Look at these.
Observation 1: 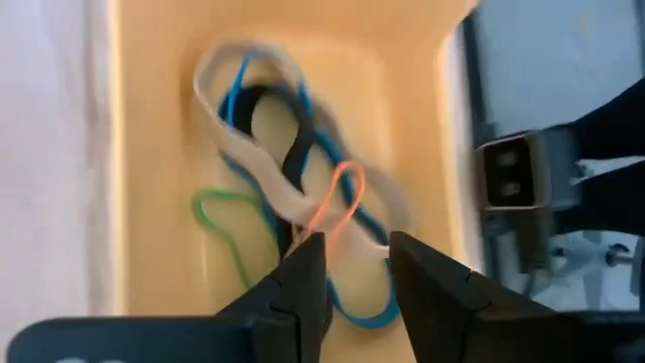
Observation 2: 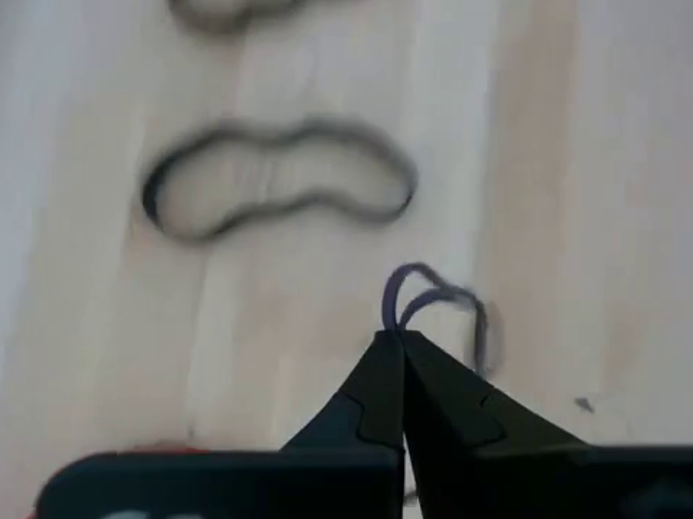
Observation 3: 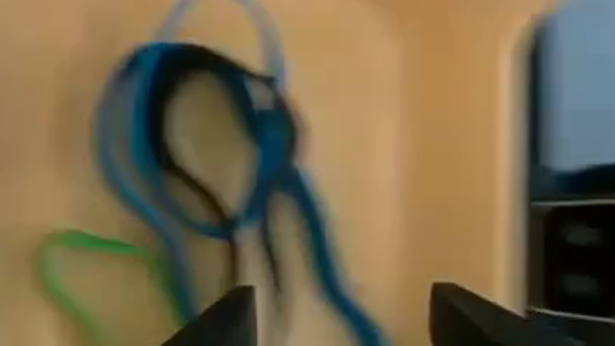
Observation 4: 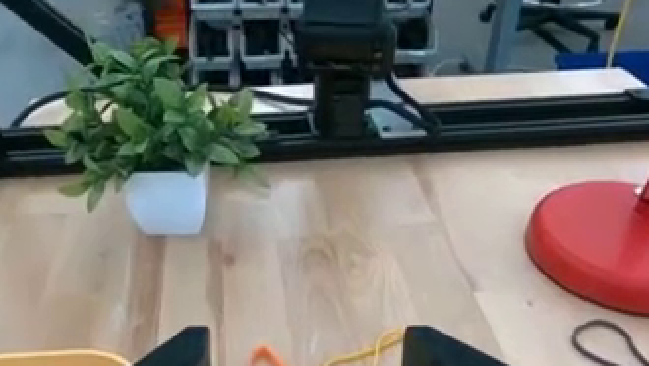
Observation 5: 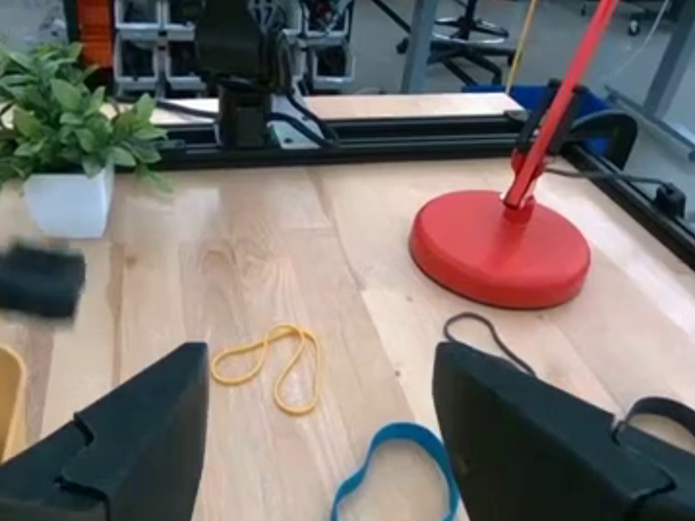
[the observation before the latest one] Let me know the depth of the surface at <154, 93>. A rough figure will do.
46 cm
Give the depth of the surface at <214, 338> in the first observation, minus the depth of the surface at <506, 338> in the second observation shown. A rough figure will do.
-21 cm
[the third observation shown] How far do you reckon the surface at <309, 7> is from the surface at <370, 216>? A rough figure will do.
8 cm
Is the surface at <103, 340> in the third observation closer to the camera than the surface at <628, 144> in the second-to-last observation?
yes
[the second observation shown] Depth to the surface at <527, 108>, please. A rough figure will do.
26 cm
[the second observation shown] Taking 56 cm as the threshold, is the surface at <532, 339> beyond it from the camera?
no
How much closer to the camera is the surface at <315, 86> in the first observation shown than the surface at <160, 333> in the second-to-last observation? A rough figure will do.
24 cm
